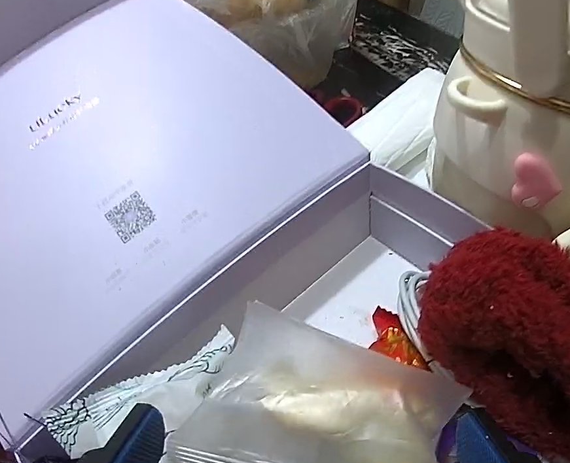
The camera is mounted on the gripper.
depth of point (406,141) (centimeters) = 25.4
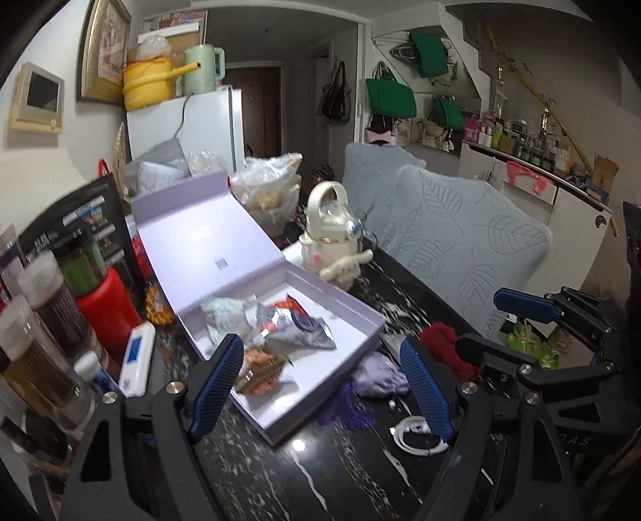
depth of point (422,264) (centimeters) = 59.0
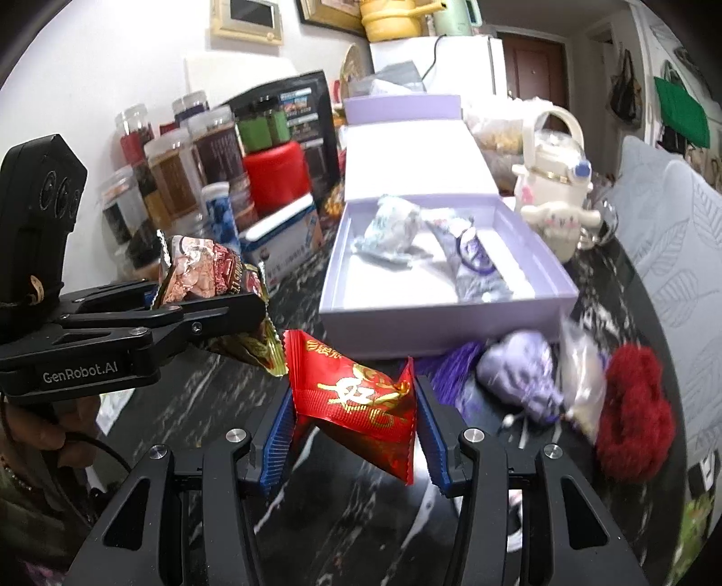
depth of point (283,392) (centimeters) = 9.9
